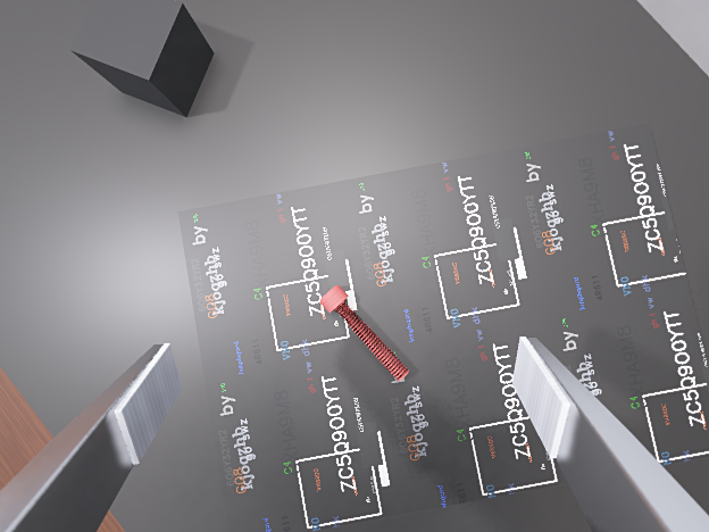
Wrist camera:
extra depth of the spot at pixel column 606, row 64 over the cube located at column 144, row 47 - 3.4 centimeters
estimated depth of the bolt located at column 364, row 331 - 19.0 centimeters
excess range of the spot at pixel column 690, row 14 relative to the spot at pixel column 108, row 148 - 27.3 centimeters
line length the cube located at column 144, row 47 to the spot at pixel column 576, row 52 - 21.8 centimeters
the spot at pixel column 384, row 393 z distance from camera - 19.6 centimeters
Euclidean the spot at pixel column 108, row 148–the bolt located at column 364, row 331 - 16.9 centimeters
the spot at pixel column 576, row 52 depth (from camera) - 21.5 centimeters
